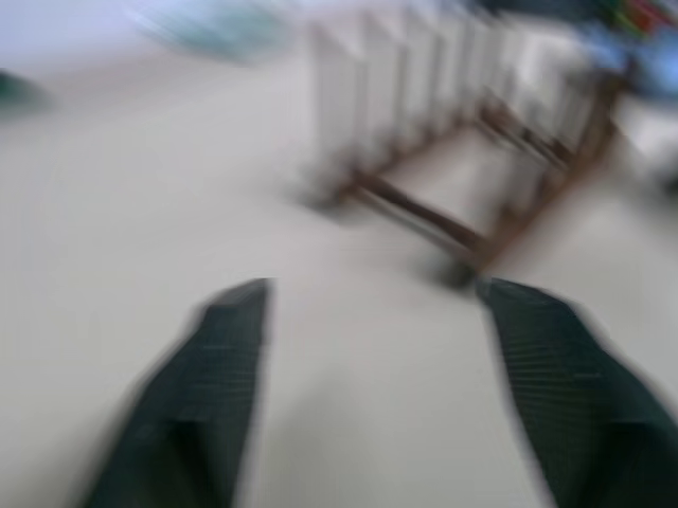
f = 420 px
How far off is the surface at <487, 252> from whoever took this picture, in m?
Around 0.208 metres.
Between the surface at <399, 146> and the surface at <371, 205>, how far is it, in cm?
Around 6.6 centimetres.
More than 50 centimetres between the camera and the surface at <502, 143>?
No.
